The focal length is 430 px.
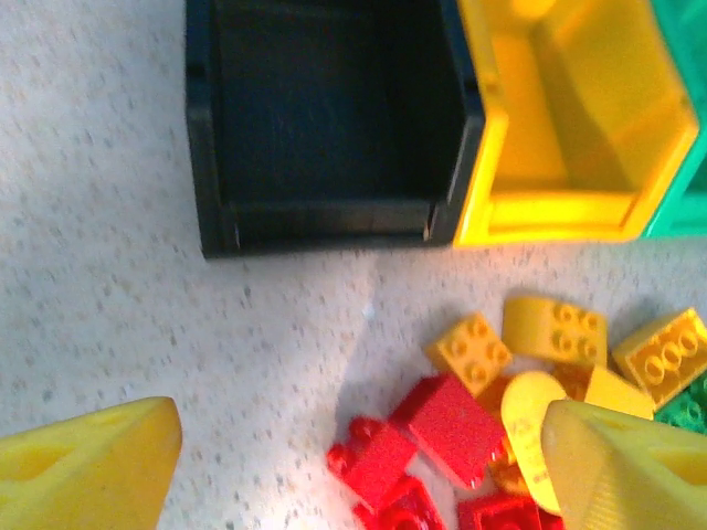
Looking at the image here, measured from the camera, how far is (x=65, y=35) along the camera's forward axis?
23.0 centimetres

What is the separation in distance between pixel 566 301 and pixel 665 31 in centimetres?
15.7

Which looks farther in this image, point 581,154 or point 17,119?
point 581,154

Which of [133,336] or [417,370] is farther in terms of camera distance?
[417,370]

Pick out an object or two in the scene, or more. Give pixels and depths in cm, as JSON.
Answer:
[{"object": "yellow bin", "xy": [552, 211], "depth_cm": 22.6}, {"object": "red bricks", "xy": [447, 417], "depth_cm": 19.1}, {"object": "black bin", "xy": [331, 226], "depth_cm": 19.8}]

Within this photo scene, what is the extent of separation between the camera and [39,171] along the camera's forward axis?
20.7 centimetres

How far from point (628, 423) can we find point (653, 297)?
0.824 feet

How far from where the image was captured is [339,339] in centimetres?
22.1

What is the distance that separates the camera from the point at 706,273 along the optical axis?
29.6 cm

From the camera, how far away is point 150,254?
21.0 cm

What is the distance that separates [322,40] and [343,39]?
0.014 metres

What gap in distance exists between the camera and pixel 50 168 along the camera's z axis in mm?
209

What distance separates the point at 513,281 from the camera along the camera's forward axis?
0.841ft

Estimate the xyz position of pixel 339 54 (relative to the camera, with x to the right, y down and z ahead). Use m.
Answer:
(-0.009, -0.131, 0.268)

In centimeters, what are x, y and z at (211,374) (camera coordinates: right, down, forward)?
(-6.7, 5.2, 20.1)

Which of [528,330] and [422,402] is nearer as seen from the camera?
[422,402]

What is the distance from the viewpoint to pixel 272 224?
18.9 centimetres

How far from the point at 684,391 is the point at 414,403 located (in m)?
0.168
